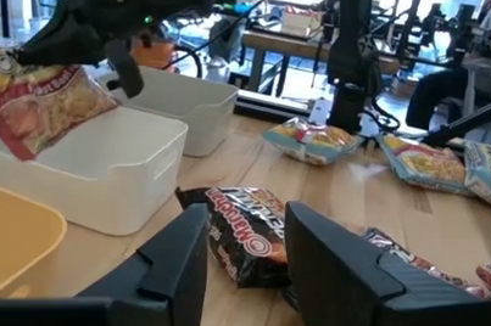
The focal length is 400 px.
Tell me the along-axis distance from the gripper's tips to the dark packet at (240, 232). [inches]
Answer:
Close to 8 in.
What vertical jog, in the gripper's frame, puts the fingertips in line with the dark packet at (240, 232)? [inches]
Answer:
It's 5 in down.
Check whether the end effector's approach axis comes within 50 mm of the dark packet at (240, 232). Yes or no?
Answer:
no
